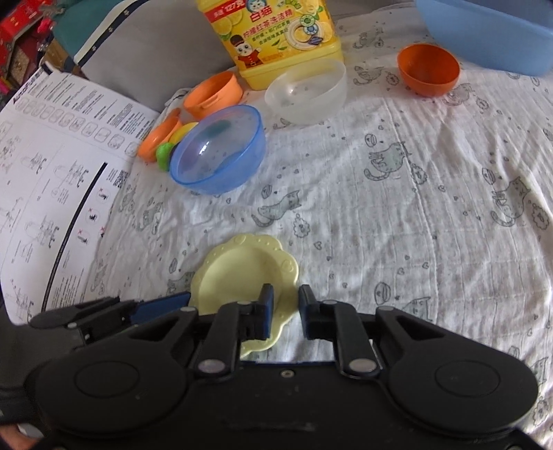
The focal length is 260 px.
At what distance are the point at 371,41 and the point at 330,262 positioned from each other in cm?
33.1

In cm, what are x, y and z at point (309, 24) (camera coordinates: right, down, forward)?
(2.8, -24.5, 23.6)

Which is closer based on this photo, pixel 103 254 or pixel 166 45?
pixel 103 254

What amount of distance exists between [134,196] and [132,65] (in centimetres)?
37.8

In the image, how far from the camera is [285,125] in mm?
268

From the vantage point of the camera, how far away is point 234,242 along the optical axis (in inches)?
7.20

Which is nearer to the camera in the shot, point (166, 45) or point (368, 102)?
point (368, 102)

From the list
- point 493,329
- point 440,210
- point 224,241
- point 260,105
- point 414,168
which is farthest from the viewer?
point 260,105

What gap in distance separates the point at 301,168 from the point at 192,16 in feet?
1.371

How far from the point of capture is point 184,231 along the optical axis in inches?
9.87

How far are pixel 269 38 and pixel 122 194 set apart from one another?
1.129ft

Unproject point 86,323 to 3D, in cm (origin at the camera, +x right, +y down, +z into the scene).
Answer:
(-13.3, 6.3, 12.4)

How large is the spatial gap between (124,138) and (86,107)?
15.9 cm

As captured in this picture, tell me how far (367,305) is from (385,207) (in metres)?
0.073

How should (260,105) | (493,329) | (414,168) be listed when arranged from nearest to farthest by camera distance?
(493,329) → (414,168) → (260,105)

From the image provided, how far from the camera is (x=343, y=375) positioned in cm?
5.4

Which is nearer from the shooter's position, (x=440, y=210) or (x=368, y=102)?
(x=440, y=210)

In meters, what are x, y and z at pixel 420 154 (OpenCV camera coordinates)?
(0.111, -0.062, 0.187)

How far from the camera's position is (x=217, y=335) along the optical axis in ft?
0.230

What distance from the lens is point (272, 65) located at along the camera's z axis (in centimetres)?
29.2

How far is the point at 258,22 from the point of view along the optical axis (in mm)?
237

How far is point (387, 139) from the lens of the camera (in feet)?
0.675

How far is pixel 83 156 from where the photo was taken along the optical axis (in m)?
0.410
